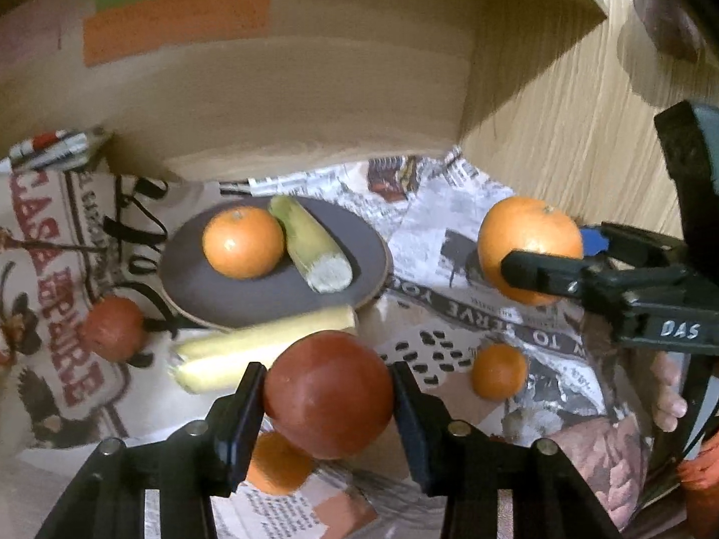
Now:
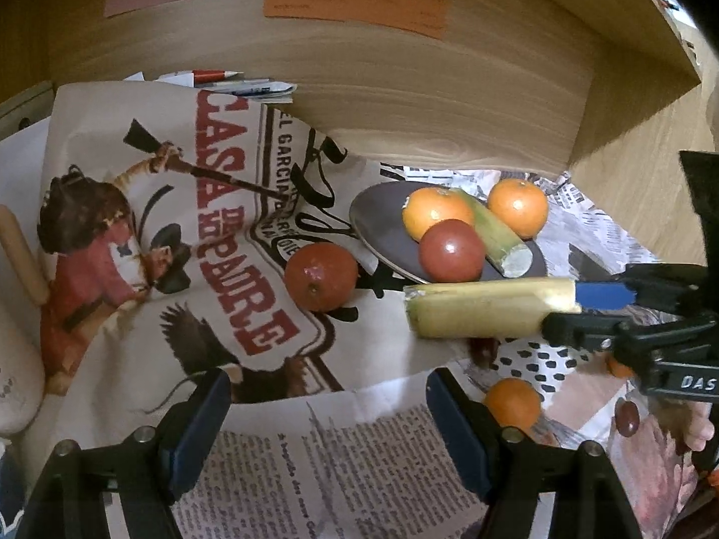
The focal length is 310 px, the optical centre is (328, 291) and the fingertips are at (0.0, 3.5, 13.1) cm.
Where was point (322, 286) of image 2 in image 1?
[104, 343]
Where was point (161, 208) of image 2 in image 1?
[12, 280]
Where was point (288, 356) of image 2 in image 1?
[94, 406]
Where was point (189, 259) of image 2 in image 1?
[38, 322]
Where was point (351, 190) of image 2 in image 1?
[179, 222]
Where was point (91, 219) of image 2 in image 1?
out of view
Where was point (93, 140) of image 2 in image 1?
out of view
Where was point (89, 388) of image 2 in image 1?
out of view
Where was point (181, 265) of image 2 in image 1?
[32, 328]
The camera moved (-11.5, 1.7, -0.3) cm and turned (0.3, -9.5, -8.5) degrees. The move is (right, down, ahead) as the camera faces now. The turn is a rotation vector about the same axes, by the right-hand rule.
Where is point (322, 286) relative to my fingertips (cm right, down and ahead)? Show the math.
Same point in image 1: (104, 343)
Lens distortion: too large to triangulate
Depth by eye ≈ 18.6 cm
Right of the camera = (x − centre x) × depth ÷ focal length = (322 − 328) × 18.6 ÷ 310 = -0.4 cm
Down from the camera = (y − centre y) × depth ÷ focal length = (286 − 291) × 18.6 ÷ 310 = -0.3 cm
From the fingertips = (right, down, depth) − fingertips = (-0.4, -0.3, 18.6) − (0.0, 3.5, 13.1) = (-0.4, -3.8, 5.5) cm
If I closed now, would that point be between the fingertips? no
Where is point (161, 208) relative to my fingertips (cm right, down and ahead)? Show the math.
Same point in image 1: (12, 280)
Lens distortion: too large to triangulate
Depth by eye ≈ 20.4 cm
Right of the camera ≈ -12.8 cm
Down from the camera ≈ -6.3 cm
From the fingertips = (right, down, depth) − fingertips = (-12.8, -6.3, 20.4) − (0.0, 3.5, 13.1) = (-12.8, -9.8, 7.3) cm
If I closed now, would that point be between the fingertips? no
